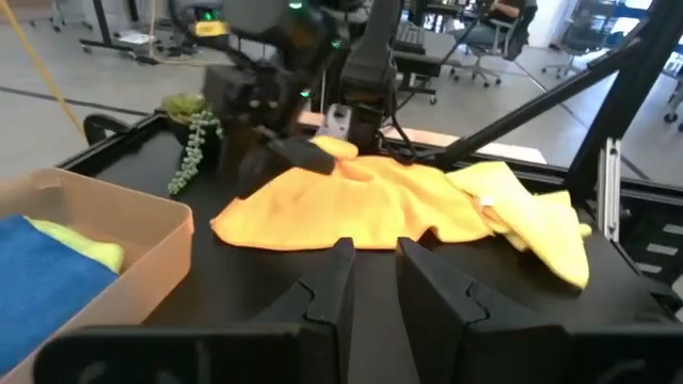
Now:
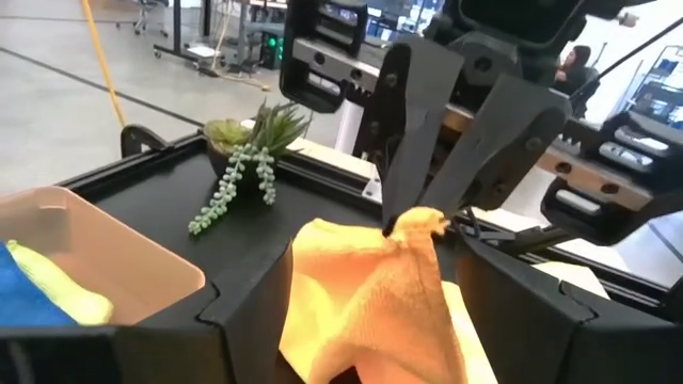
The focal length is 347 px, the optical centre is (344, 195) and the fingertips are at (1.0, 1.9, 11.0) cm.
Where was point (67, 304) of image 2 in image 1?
[91, 252]
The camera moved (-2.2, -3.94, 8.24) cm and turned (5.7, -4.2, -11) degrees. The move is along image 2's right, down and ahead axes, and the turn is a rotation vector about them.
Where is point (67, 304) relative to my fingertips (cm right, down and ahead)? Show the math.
Same point in image 1: (91, 252)
Lens distortion: small
Without the rotation = (91, 252) rotated by (-5.7, 4.2, 11) degrees = (116, 238)
Disparity in y = 238 - 304 = -66 px
Pixels from centre = 238 - 195 = 43 px
Depth = (focal length · move down - pixels from centre · move ahead) / disparity = (347 · (-3.94) - 43 · 8.24) / (-66) = (-1367.18 - 354.32) / (-66) = -1721.5 / (-66) = 26.1 cm
Right of the camera ≈ -21.1 cm
Down from the camera ≈ 8.4 cm
Offset = (right, down, depth) - fingertips = (-21.1, 8.4, 26.1) - (1.0, 1.9, 11.0) = (-22.1, 6.5, 15.1) cm
Would closing now pinch that exact spot? no
